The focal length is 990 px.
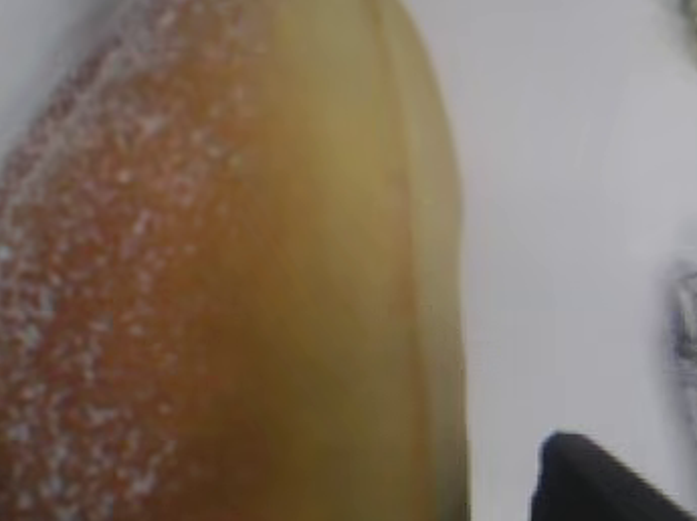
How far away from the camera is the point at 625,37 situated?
15.4 centimetres

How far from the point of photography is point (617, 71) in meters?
0.155

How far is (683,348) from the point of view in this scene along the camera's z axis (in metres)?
0.170

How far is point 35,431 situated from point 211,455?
0.052 feet

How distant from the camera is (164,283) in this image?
0.278ft

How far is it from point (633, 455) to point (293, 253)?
0.361 feet

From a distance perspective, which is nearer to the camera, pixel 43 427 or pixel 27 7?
pixel 43 427

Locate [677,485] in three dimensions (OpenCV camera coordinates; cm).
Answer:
(5.6, 3.9, 18.1)

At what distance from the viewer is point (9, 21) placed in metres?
0.132

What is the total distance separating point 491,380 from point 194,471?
0.089 m

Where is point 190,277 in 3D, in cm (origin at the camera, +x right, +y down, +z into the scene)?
(-1.4, 0.1, 8.5)

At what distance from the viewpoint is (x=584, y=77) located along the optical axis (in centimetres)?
15.4

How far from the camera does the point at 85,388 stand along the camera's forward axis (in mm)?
85

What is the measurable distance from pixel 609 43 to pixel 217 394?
0.096m

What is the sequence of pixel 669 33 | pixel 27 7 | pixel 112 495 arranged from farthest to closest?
pixel 669 33 > pixel 27 7 > pixel 112 495

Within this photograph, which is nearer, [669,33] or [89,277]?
[89,277]

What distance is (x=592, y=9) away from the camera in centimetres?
15.1

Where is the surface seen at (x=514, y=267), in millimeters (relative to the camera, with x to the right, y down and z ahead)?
(26, 1, 161)

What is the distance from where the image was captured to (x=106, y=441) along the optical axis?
0.277 ft

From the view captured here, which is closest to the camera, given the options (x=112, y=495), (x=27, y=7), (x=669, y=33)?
(x=112, y=495)

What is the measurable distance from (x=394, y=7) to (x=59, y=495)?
0.088m

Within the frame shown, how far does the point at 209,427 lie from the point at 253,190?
0.82 inches

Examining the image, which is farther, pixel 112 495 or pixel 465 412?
pixel 465 412
